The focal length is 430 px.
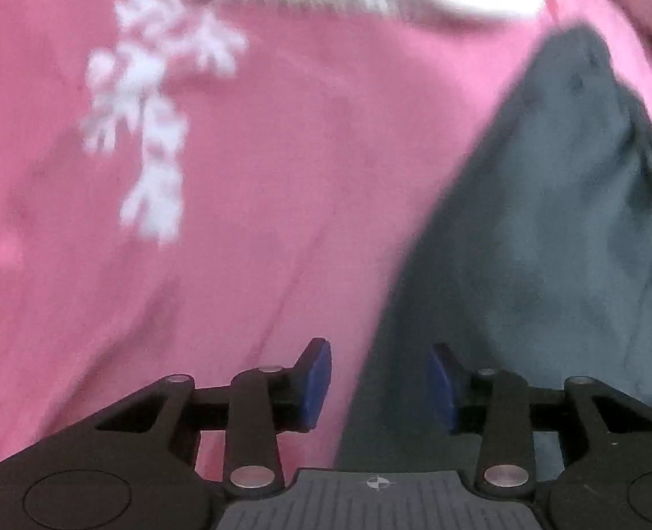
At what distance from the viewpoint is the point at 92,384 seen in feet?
0.45

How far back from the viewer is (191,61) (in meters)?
0.17

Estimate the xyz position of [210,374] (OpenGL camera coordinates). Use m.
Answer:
(-0.046, -0.042, -0.160)

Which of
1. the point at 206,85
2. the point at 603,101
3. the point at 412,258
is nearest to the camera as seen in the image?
the point at 206,85

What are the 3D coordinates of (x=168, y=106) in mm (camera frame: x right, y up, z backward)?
(-68, 66, -165)

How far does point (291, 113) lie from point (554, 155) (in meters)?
0.19

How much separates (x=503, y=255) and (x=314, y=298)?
116 mm

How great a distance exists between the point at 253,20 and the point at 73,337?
166 mm

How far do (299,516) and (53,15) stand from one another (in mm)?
209

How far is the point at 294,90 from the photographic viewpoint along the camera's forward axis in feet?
0.64

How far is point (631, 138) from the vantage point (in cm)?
31.1

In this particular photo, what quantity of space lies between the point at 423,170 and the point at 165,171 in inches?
5.28

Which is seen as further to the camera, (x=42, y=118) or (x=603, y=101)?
(x=603, y=101)

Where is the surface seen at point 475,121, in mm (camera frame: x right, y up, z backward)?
(95, 93, -254)

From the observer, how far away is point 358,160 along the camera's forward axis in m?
0.21

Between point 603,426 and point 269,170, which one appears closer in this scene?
point 603,426

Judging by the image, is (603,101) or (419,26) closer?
(419,26)

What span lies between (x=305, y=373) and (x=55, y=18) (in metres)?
0.18

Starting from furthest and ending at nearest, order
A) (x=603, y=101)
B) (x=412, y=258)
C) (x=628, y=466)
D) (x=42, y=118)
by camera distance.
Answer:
1. (x=603, y=101)
2. (x=412, y=258)
3. (x=42, y=118)
4. (x=628, y=466)

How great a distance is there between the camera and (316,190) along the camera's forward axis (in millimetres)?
193

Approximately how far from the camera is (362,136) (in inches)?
8.27

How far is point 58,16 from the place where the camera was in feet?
0.46

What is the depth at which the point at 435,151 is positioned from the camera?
0.23m
